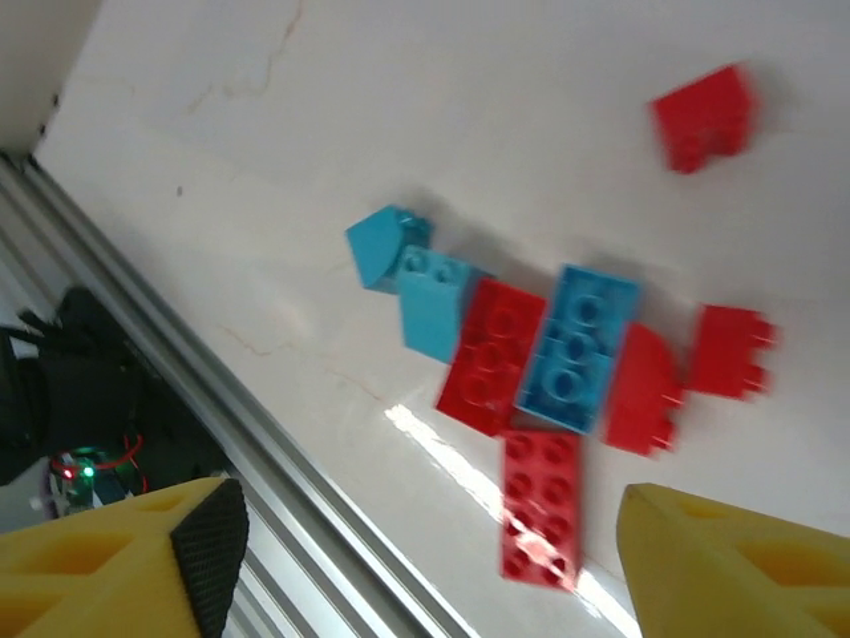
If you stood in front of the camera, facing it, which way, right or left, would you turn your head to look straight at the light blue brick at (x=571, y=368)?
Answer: left
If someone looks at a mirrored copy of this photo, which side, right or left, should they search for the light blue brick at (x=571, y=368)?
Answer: left
